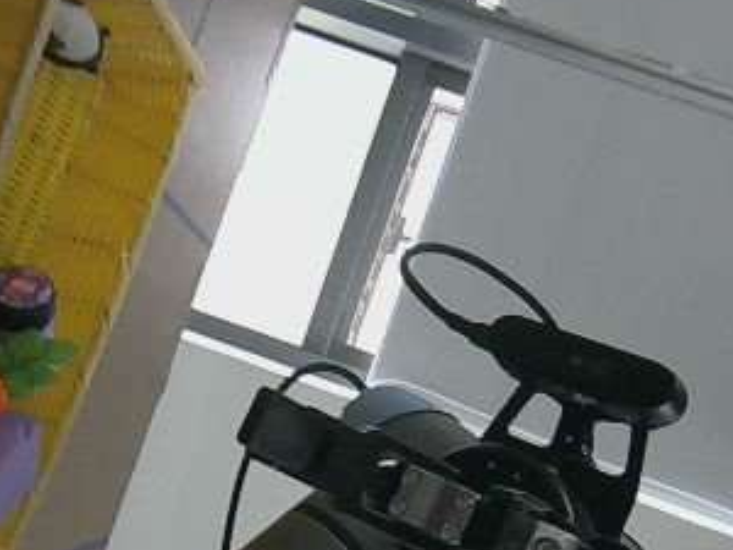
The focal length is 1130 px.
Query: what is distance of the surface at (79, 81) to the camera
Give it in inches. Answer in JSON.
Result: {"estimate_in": 32}
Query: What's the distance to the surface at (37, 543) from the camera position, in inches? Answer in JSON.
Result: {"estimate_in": 44}
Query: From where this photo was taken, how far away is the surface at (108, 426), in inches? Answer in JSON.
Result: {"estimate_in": 49}
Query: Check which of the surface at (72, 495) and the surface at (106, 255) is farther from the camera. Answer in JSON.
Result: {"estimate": "surface at (72, 495)"}
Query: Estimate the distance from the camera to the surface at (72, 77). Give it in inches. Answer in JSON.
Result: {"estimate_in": 31}
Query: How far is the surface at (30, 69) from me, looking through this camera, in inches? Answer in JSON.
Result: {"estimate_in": 23}
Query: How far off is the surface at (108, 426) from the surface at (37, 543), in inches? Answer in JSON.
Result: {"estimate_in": 7}
